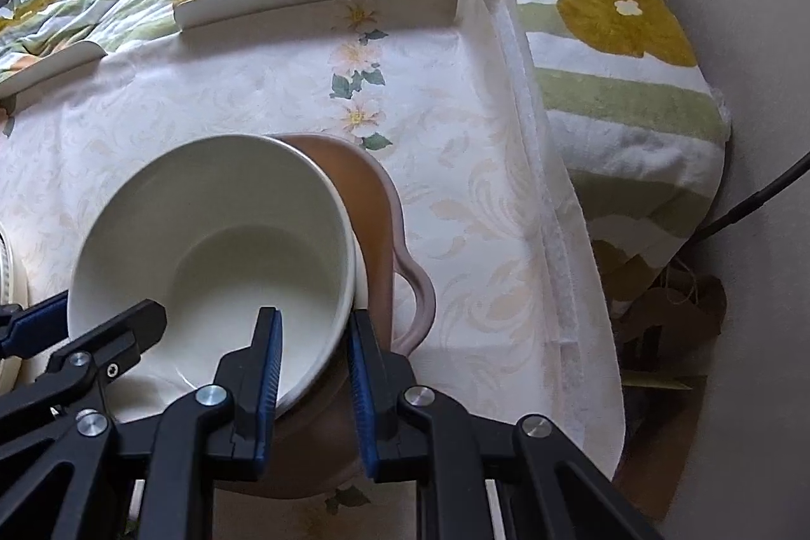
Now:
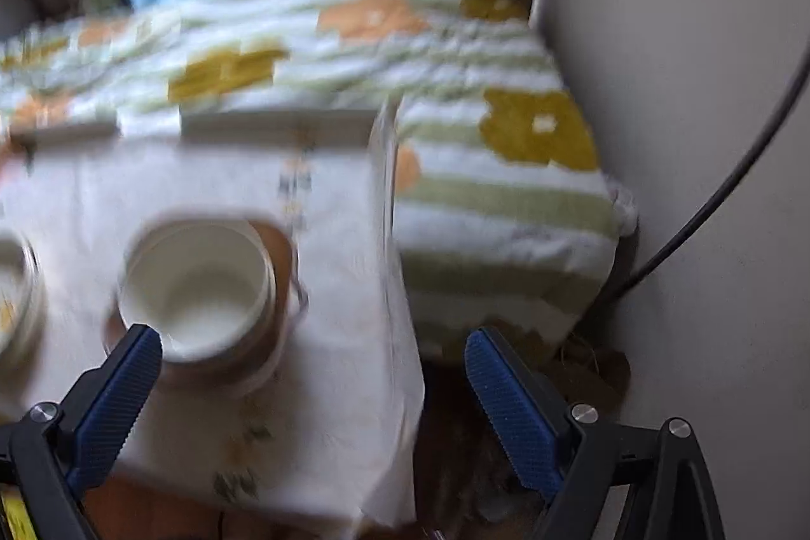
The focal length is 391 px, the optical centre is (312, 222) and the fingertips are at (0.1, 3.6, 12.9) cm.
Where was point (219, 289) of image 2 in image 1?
[259, 265]
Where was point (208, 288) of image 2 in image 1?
[242, 265]
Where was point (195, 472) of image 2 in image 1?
out of view
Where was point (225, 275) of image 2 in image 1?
[268, 240]
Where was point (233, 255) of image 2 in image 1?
[276, 201]
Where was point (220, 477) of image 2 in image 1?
out of view
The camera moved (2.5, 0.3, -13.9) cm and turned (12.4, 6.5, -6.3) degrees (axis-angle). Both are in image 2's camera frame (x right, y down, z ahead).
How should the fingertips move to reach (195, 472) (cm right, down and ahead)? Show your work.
Same point in image 1: out of view, so can't triangulate
Depth ≈ 24.2 cm
Right of the camera ≈ -8.8 cm
Down from the camera ≈ 18.9 cm
From the fingertips = (right, down, depth) - fingertips = (-8.8, 18.9, 24.2) - (0.1, 3.6, 12.9) = (-8.9, 15.3, 11.3) cm
Is that point where the fingertips would close? no
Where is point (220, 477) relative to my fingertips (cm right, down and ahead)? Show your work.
Same point in image 1: out of view, so can't triangulate
Depth ≈ 23.9 cm
Right of the camera ≈ -6.8 cm
Down from the camera ≈ 18.9 cm
From the fingertips = (right, down, depth) - fingertips = (-6.8, 18.9, 23.9) - (0.1, 3.6, 12.9) = (-6.9, 15.3, 11.0) cm
Is that point where the fingertips would close? no
